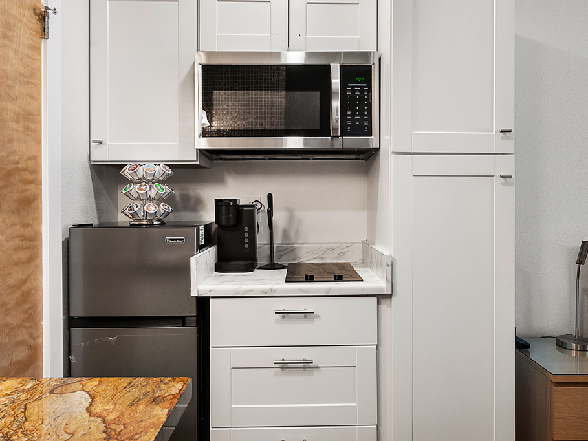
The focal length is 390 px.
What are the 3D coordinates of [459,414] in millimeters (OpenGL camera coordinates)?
(635, -743, -1489)

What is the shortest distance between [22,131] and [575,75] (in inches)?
97.0

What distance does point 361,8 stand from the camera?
5.75 feet

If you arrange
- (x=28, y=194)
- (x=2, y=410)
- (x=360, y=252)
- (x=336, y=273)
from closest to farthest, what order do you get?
(x=2, y=410), (x=28, y=194), (x=336, y=273), (x=360, y=252)

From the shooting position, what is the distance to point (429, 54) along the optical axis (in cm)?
150

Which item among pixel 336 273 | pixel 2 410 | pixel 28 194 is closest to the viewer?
pixel 2 410

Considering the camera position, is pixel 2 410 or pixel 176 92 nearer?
pixel 2 410

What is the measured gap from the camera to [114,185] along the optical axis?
2.06 metres

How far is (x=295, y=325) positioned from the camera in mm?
1519

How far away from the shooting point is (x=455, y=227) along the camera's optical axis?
4.92ft

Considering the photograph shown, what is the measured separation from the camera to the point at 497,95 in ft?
4.94

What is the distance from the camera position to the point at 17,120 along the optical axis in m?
1.36

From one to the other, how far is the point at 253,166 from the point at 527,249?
148 centimetres

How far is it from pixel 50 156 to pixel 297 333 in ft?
3.80

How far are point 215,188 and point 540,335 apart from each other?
1849 millimetres

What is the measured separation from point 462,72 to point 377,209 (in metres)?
0.65

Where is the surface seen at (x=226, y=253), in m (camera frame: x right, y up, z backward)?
(-0.32, -0.15, -1.84)

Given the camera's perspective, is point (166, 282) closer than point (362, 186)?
Yes

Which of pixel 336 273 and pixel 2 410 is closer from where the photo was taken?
pixel 2 410

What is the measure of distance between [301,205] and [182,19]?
1039 millimetres

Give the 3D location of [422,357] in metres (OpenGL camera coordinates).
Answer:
(0.49, -0.53, -1.49)

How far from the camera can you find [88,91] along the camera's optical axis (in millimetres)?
1759

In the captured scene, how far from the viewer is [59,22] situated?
1.55 m
